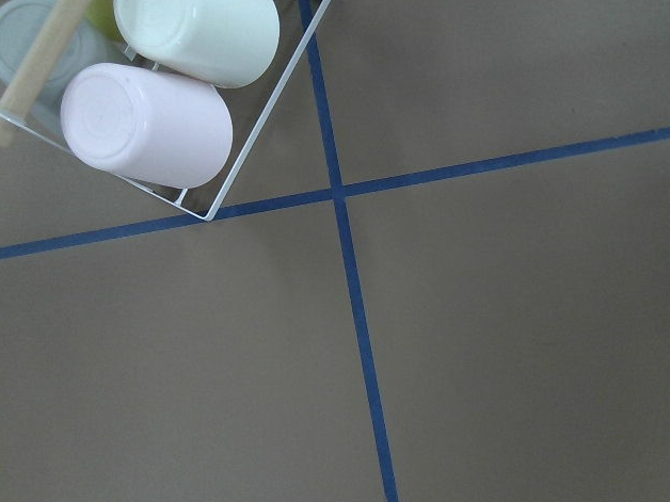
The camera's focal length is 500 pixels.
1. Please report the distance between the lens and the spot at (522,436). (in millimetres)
Roughly 401 millimetres
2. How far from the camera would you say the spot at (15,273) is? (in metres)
Roughly 0.433 metres
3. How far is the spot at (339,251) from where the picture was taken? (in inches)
Roughly 16.5 inches
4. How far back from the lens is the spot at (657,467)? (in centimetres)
Roughly 39.4 centimetres
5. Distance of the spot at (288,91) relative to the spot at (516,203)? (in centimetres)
Roughly 21.6 centimetres
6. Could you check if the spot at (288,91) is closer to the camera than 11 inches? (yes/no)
No
